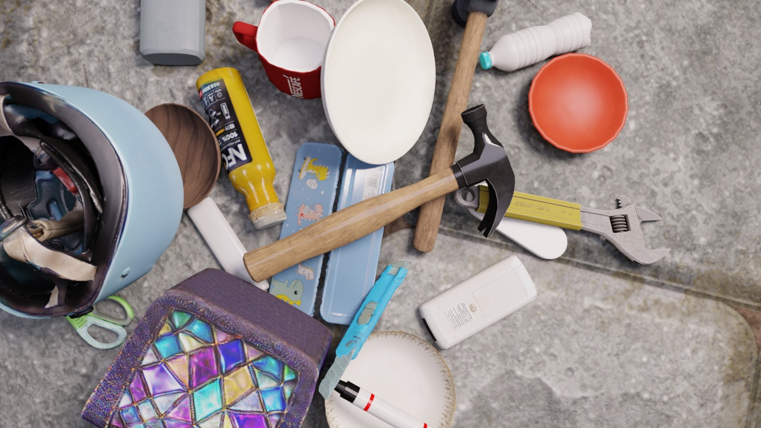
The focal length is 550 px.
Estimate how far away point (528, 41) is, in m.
0.644
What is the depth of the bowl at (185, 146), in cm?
62.8
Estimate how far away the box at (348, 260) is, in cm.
64.0
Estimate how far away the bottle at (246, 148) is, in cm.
63.3
